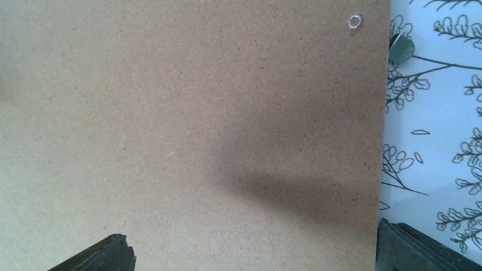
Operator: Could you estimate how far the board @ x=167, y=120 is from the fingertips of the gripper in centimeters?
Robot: 6.8 centimeters
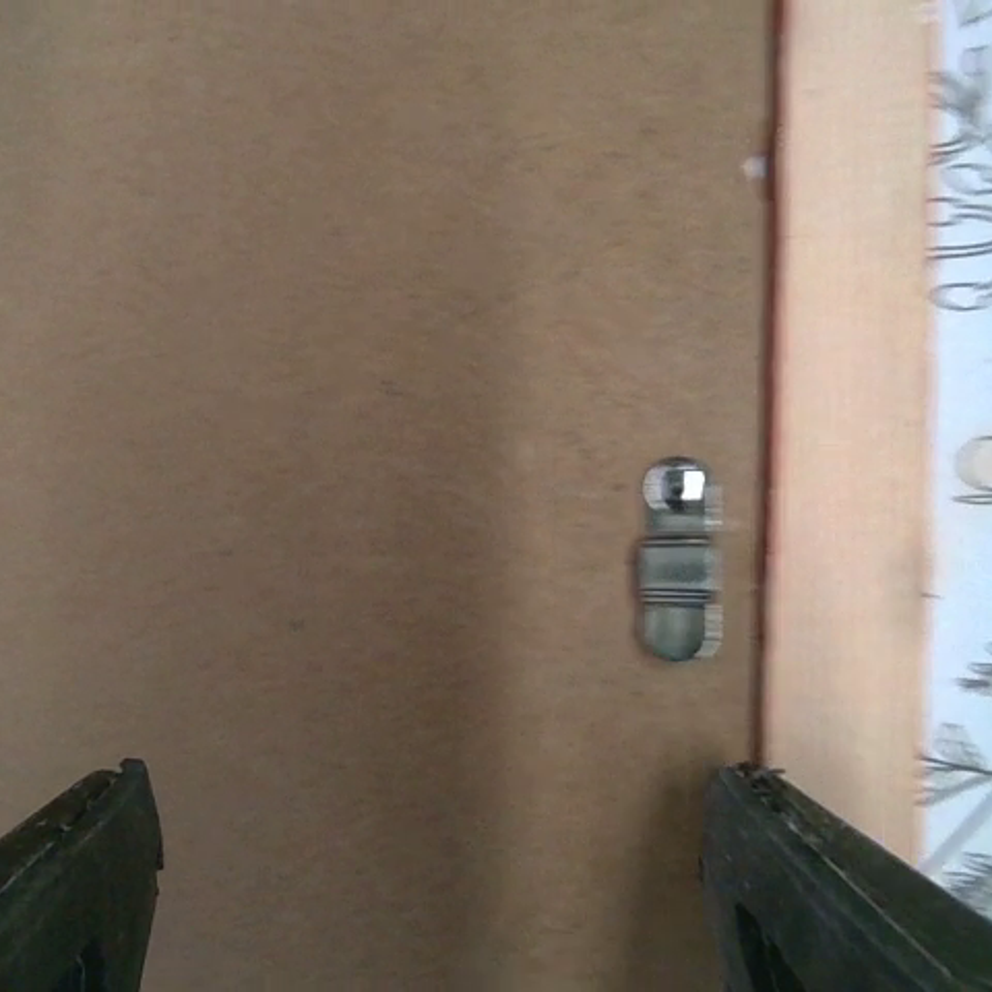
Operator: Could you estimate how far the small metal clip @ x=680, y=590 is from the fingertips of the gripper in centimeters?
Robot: 3.8 centimeters
